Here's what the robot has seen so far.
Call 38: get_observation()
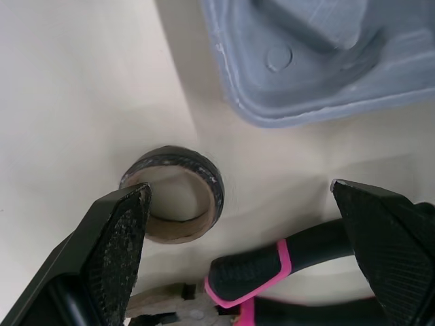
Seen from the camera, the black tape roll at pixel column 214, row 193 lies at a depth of 9.8 centimetres.
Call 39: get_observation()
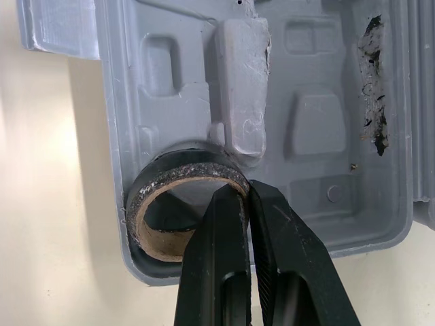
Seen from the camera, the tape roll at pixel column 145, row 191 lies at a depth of 8.3 centimetres.
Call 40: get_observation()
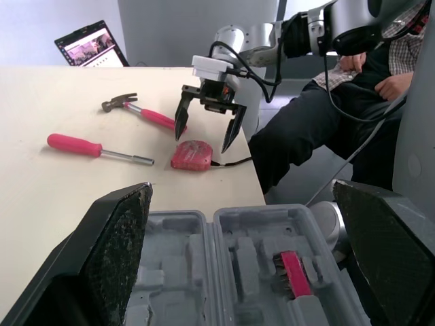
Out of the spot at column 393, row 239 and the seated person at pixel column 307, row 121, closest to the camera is the spot at column 393, row 239.
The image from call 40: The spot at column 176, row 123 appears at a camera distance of 41.2 centimetres.
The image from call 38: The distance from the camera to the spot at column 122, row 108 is 9.8 centimetres.
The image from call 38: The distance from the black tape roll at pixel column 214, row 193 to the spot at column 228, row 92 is 3.9 centimetres.
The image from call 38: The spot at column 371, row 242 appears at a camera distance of 7.9 centimetres.
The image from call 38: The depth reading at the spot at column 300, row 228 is 11.4 centimetres.
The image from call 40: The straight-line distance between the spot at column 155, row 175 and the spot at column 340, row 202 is 30.6 centimetres.
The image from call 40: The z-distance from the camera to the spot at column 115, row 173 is 37.6 centimetres.
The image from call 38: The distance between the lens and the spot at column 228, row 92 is 7.4 centimetres.
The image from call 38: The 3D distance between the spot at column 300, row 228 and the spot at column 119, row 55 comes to 9.7 centimetres.
